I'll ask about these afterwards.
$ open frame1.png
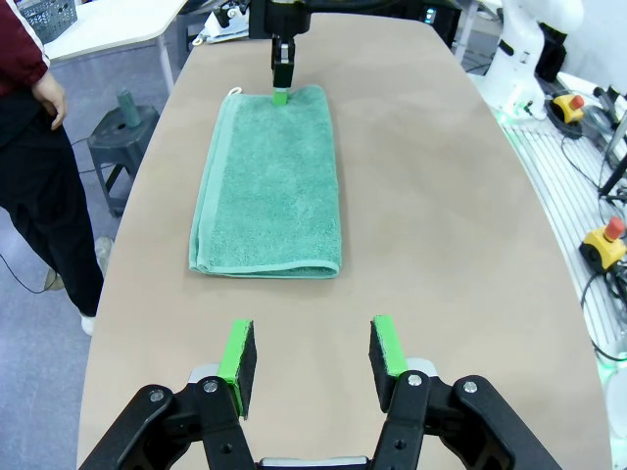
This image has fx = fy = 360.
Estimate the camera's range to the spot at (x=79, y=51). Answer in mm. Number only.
747
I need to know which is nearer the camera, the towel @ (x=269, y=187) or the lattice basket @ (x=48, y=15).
towel
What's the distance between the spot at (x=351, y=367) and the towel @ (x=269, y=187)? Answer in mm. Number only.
241
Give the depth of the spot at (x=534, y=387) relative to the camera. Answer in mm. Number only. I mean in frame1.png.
315
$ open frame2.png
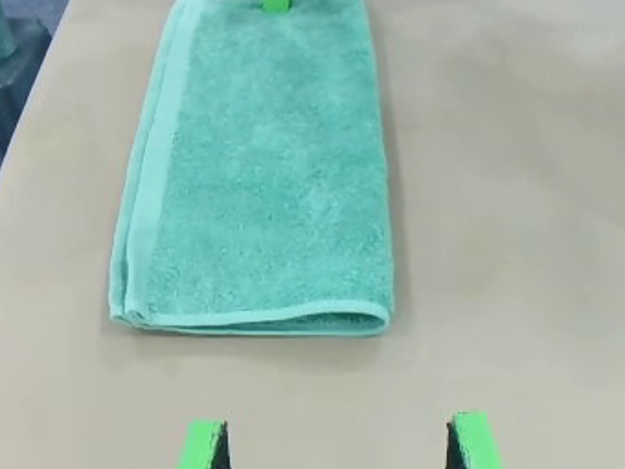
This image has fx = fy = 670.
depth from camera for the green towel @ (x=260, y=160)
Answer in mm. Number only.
457
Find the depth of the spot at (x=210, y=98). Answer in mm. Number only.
500
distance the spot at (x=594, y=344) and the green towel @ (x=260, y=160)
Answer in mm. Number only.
252
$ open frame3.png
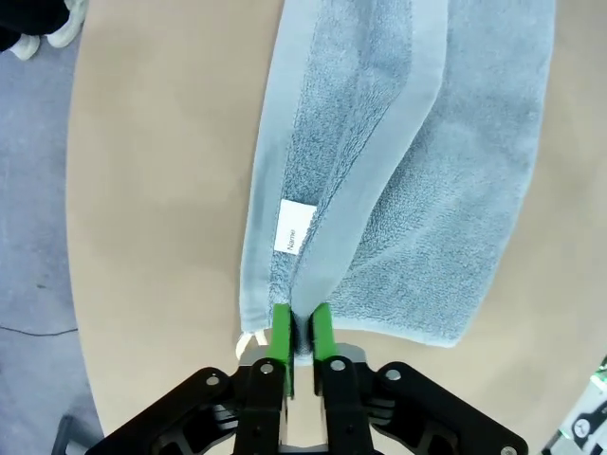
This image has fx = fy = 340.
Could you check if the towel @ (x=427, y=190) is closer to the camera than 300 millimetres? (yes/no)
Yes.
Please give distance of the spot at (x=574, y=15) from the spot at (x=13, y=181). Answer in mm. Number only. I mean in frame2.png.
520
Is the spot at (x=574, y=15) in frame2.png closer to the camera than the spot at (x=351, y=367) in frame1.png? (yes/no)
No.
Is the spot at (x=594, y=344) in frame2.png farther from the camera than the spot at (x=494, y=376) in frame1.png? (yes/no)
Yes.
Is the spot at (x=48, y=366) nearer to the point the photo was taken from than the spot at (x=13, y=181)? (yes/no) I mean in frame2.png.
Yes.
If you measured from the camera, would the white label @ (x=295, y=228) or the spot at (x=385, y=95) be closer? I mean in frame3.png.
spot at (x=385, y=95)
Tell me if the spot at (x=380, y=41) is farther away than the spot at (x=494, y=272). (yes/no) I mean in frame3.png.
No.
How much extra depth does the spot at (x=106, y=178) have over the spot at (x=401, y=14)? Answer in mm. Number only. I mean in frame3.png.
25
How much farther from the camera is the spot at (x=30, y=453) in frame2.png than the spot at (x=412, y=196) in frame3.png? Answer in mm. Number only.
135
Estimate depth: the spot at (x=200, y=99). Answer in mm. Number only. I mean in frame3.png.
175
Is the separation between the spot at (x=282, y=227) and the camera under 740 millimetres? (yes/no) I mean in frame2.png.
Yes.
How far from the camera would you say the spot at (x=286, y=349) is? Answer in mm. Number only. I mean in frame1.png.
338
